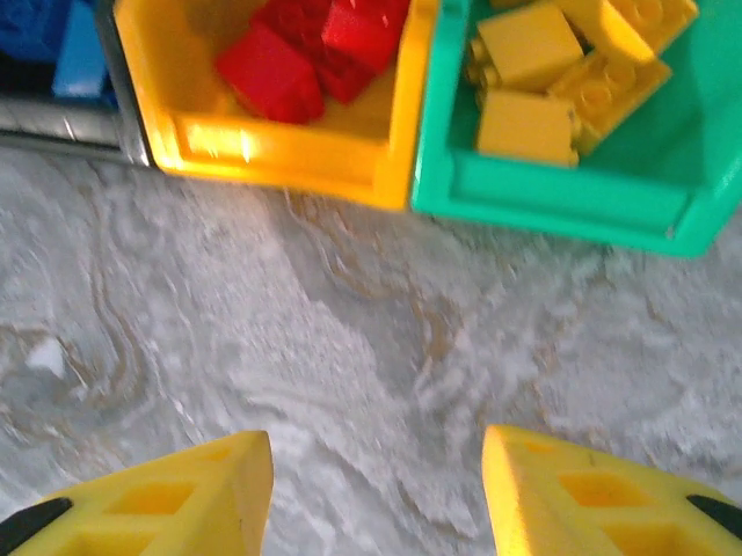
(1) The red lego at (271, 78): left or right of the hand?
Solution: left
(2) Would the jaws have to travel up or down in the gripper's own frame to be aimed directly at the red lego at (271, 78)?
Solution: up
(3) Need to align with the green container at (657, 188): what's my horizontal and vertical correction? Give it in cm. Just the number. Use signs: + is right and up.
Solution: 10.9, 3.0
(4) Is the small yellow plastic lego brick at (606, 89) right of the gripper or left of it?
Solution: right
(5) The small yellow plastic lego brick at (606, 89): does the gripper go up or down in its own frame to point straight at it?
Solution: up
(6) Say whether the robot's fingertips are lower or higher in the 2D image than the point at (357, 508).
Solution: higher
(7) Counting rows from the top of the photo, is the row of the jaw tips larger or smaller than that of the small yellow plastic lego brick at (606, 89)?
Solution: larger
